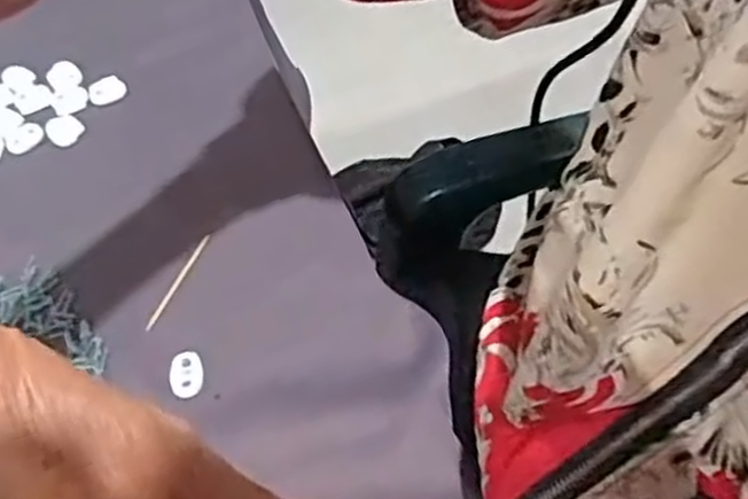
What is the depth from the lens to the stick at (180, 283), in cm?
43.5
